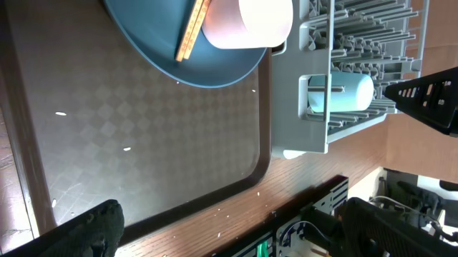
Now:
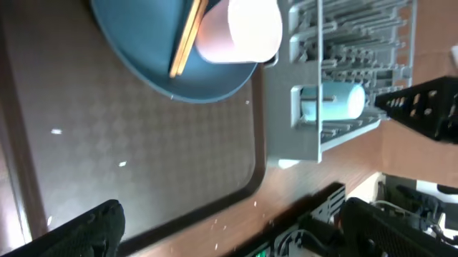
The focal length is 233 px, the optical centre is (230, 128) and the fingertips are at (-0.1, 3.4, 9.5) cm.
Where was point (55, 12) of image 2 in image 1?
out of view
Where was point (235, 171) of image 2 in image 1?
[239, 161]
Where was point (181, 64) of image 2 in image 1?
[188, 49]
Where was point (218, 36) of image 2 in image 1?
[227, 21]
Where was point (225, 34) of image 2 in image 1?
[235, 19]
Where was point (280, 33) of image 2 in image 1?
[291, 19]
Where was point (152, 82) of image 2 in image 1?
[157, 66]
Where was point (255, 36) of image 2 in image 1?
[266, 20]
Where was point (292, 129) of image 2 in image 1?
[299, 119]
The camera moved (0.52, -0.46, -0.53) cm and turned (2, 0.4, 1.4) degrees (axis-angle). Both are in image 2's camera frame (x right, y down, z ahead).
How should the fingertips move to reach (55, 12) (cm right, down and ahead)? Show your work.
Same point in image 1: out of view, so can't triangulate
Depth: about 19.7 cm
Right of the camera: about -15.0 cm
Down from the camera: about -10.0 cm
From the fingertips = (right, down, depth) - fingertips = (-15.0, -10.0, 19.7) - (-0.1, 3.4, 9.5) = (-14.9, -13.4, 10.2) cm
Would the fingertips close on that exact spot? no
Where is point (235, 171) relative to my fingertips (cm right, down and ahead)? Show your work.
Same point in image 1: (239, 161)
Lens distortion: small
Corrected for the turn = (239, 161) rotated by (-2, -0.4, -1.4) degrees = (238, 169)
Shift in x = 238 - 235 = 3 px, too small to triangulate
Depth: about 35.5 cm
Right of the camera = (x - centre x) * depth / focal length = (235 - 230) * 35.5 / 233 = 0.8 cm
Down from the camera = (y - centre y) * depth / focal length = (171 - 128) * 35.5 / 233 = 6.6 cm
From the fingertips = (right, down, depth) - fingertips = (0.8, 6.6, 35.5) - (-0.1, 3.4, 9.5) = (0.9, 3.2, 26.0) cm
Would the fingertips close on that exact spot? no
